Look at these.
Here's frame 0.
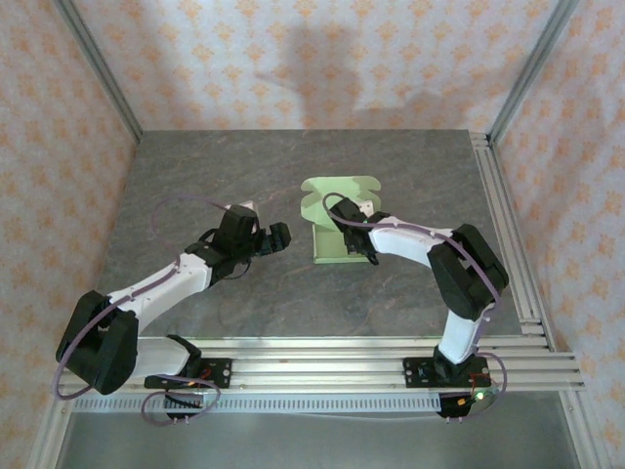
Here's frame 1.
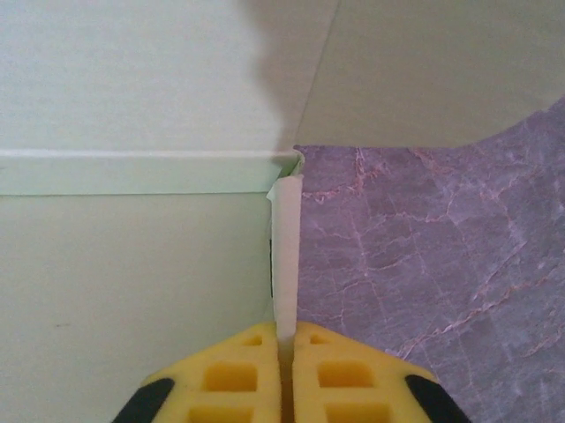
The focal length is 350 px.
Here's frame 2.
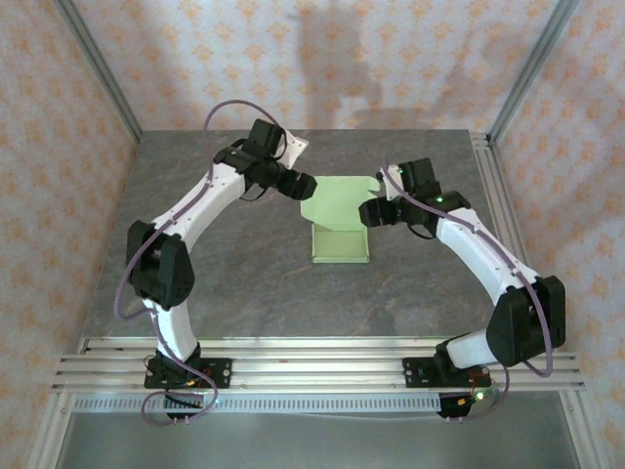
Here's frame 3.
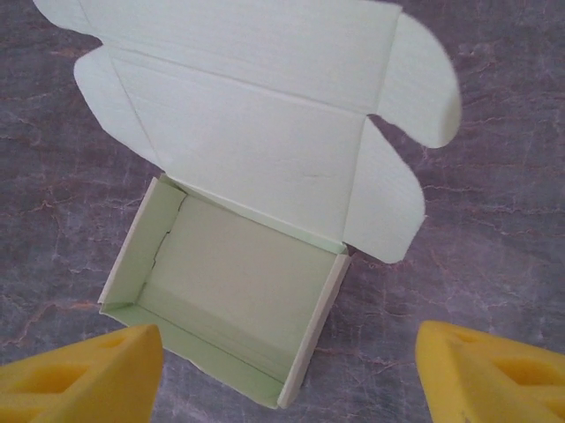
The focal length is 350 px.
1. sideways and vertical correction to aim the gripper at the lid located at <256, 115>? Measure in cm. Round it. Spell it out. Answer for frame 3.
left by one centimetre, up by four centimetres
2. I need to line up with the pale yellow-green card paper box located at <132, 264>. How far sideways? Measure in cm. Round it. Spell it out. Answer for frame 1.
left by five centimetres
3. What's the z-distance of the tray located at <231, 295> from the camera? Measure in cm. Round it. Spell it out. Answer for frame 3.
twenty-six centimetres
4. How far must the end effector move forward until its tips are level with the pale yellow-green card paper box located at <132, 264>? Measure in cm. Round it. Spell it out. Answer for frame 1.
two centimetres
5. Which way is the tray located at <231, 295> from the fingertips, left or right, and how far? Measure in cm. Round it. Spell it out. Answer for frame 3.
left by four centimetres
